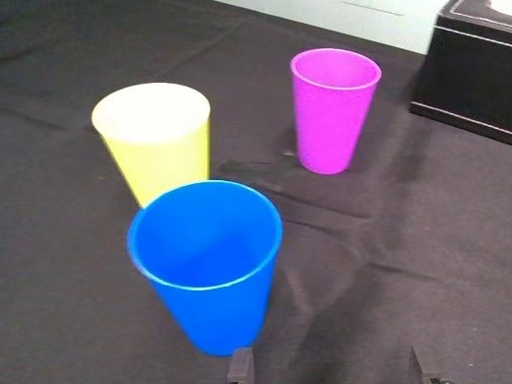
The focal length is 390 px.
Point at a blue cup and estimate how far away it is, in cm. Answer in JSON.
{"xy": [210, 268], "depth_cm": 22.4}
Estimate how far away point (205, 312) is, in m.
0.161
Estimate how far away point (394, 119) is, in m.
0.388
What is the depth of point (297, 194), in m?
0.305
